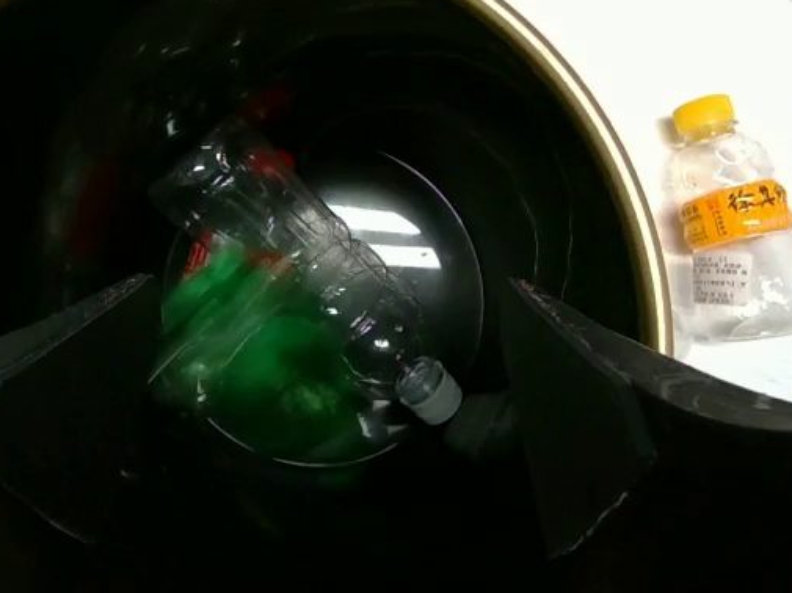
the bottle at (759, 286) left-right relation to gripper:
right
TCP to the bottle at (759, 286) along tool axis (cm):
12
